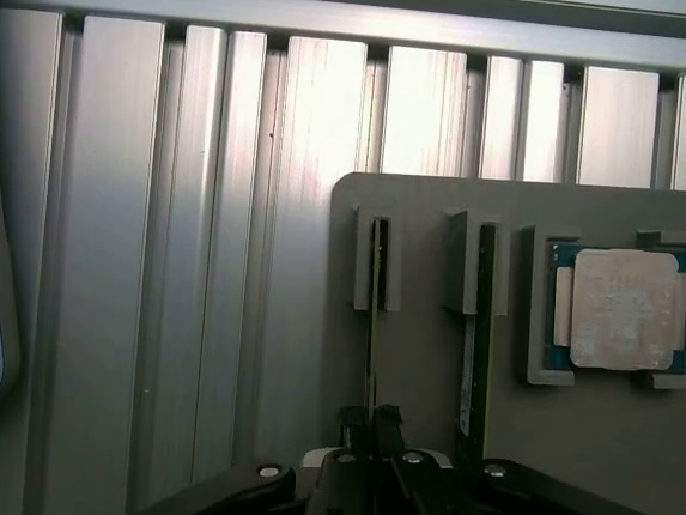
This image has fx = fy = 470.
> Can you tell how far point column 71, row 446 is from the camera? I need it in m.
~0.180 m
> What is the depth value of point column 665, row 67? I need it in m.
~0.192 m
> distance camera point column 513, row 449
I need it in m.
~0.180 m
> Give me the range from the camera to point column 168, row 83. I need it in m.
~0.186 m
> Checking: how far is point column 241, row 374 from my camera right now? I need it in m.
~0.184 m
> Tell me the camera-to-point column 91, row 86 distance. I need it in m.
~0.182 m
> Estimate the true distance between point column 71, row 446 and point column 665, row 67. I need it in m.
~0.281 m
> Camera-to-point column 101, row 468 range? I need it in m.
~0.180 m
